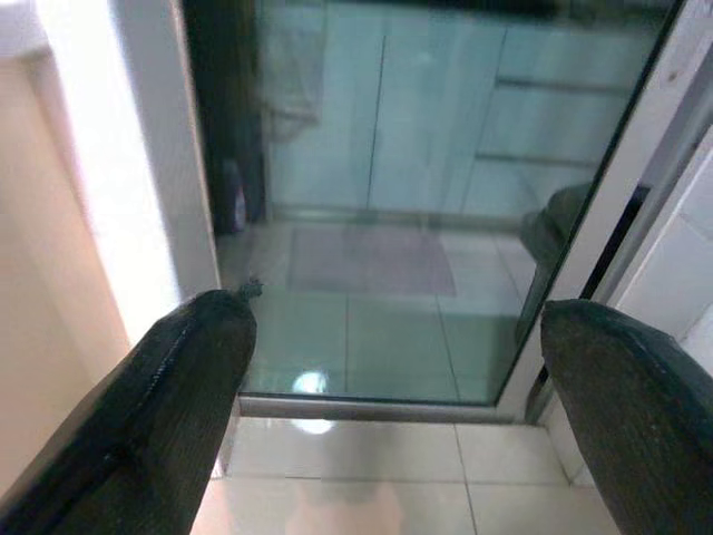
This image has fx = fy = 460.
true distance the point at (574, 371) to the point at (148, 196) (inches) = 19.5
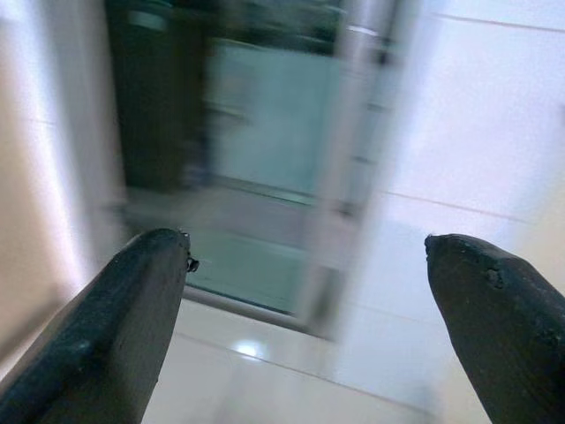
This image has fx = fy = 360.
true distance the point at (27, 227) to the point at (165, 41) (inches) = 21.5
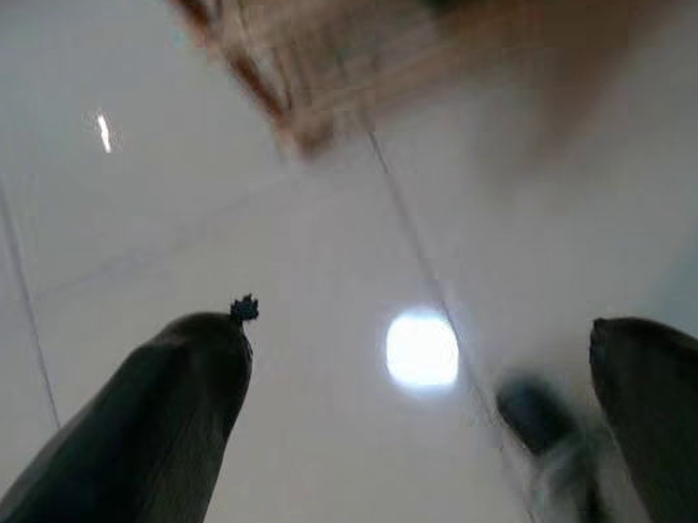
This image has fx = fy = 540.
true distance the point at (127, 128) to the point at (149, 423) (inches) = 36.2
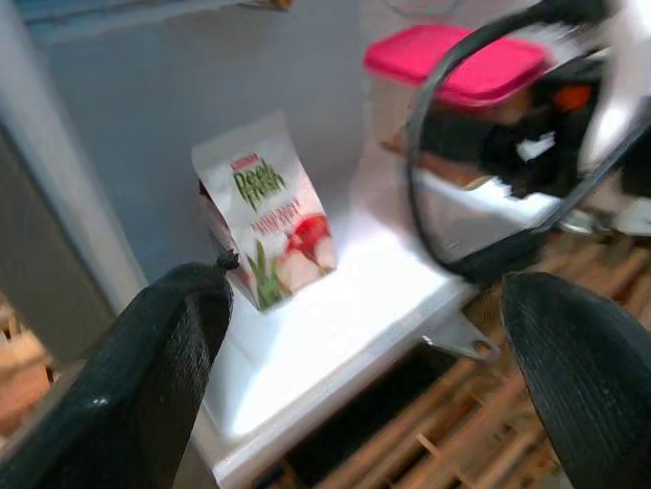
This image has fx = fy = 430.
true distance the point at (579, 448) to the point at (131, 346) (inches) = 3.0
